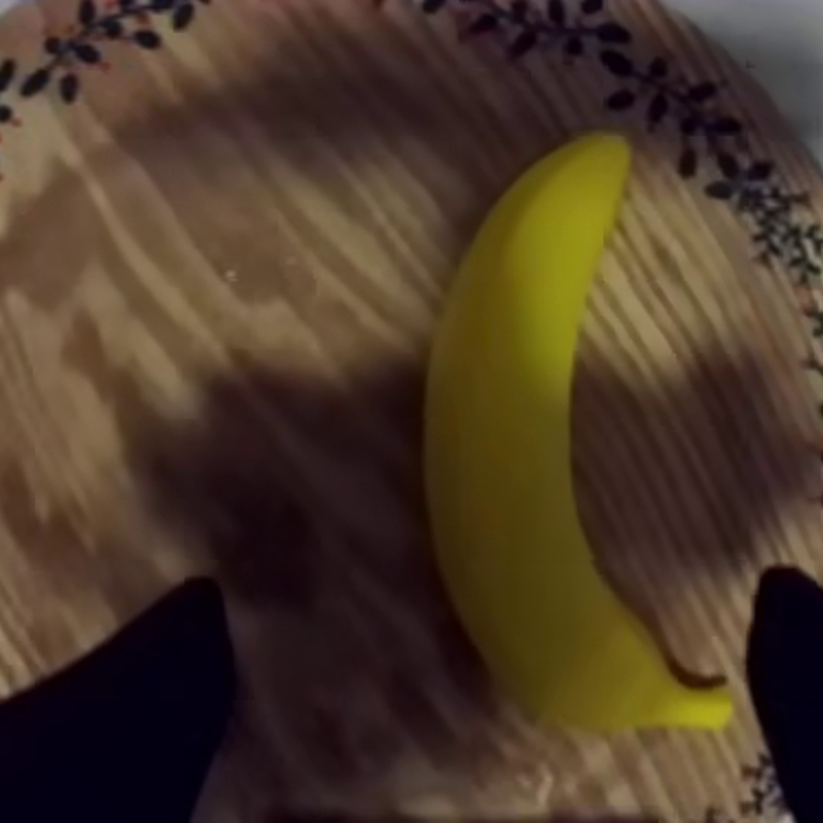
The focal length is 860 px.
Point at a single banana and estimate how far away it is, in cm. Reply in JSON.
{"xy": [521, 481], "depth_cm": 17.3}
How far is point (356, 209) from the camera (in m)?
0.192
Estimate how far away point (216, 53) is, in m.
0.181
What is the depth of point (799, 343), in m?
0.204
